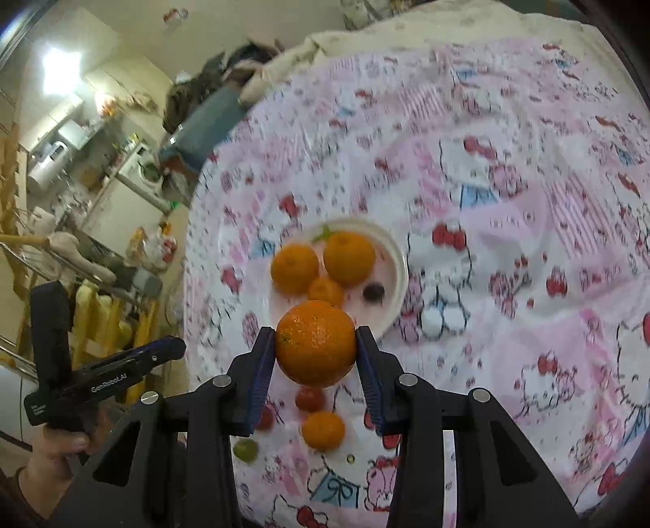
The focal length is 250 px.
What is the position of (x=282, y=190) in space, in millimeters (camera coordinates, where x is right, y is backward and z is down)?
(-63, -458, -153)

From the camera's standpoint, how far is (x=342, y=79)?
1.678 ft

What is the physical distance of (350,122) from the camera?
434 millimetres

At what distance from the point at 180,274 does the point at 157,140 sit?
1.897 m

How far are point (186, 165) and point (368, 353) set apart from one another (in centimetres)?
59.1

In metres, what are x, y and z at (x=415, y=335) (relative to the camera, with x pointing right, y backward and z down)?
(0.100, -0.231, 0.065)

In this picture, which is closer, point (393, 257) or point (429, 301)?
point (429, 301)

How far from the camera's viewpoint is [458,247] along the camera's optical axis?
23.8 cm

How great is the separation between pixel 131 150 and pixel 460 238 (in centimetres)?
311.9

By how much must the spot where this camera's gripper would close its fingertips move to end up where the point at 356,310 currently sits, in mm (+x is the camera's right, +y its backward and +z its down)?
(47, -159, 9)

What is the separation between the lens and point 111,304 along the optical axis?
1296mm

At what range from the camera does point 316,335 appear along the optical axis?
0.106 meters

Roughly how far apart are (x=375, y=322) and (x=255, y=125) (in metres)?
0.551

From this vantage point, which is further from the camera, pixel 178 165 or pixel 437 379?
pixel 178 165

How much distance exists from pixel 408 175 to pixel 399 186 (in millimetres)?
23

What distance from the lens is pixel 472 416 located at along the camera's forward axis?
2.18 inches

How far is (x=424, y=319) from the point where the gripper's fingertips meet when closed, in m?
0.148

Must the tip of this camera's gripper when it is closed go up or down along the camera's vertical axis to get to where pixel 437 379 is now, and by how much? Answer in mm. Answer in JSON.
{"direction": "down", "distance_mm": 65}

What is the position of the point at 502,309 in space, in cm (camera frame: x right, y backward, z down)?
(18.9, -19.9, 3.9)

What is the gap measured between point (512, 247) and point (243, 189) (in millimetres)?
496

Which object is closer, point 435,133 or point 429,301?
point 429,301

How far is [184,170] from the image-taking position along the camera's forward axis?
509 millimetres

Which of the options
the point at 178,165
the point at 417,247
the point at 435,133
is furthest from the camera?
the point at 178,165

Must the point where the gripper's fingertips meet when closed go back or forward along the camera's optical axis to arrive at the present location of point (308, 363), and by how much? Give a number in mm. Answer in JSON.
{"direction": "back", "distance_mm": 28}

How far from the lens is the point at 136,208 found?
2078 mm

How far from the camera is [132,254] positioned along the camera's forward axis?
1.691 meters

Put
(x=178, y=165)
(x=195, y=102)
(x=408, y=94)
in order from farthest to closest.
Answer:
(x=195, y=102) > (x=178, y=165) > (x=408, y=94)
